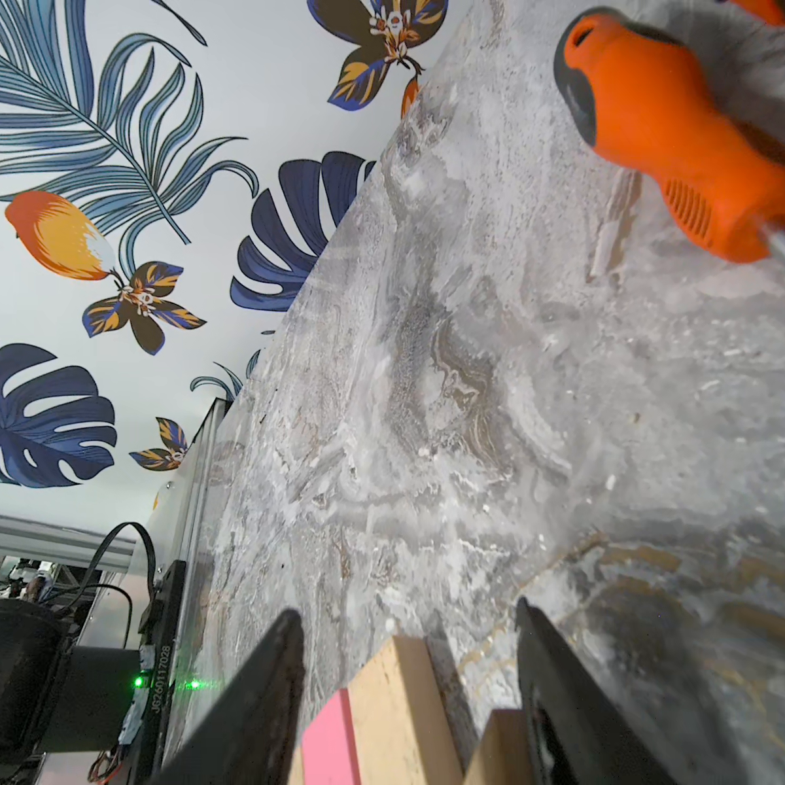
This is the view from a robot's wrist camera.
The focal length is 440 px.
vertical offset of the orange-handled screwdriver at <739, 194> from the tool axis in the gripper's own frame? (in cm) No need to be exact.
8 centimetres up.
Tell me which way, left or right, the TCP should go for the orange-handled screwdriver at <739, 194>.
Right.
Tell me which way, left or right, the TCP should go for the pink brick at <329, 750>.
Left.
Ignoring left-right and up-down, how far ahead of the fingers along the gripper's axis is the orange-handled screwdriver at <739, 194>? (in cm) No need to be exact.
4 centimetres.
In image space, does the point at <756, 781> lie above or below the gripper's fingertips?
Below.
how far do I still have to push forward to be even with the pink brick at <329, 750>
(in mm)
16 millimetres.
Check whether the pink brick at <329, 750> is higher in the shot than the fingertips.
No.
